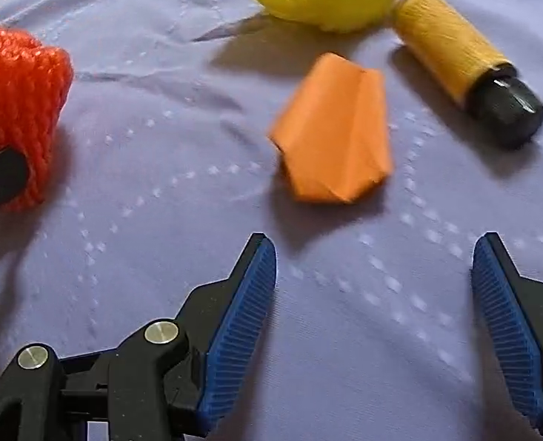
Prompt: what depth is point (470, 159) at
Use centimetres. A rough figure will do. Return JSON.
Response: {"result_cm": 13}

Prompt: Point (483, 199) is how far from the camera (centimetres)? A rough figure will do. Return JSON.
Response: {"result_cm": 13}

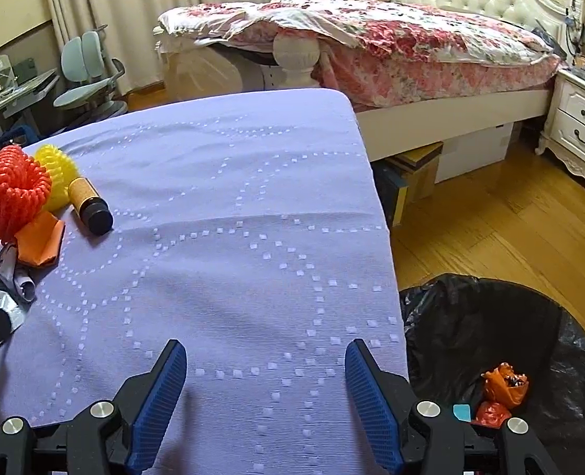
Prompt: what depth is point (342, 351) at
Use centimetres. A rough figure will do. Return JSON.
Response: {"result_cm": 13}

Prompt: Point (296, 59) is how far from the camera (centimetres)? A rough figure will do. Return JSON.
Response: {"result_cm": 57}

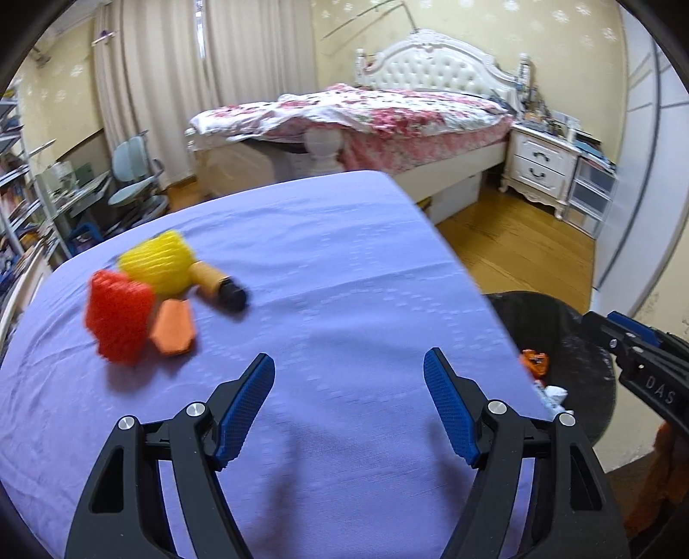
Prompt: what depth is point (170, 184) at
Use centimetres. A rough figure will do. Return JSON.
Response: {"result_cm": 217}

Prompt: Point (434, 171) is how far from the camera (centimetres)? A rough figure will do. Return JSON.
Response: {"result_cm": 100}

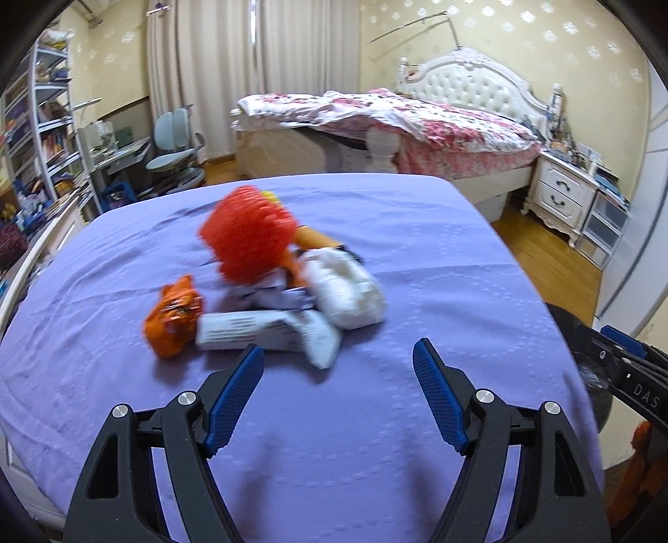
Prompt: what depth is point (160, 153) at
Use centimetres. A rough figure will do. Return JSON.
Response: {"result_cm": 186}

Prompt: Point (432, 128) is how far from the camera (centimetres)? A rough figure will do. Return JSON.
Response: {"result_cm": 68}

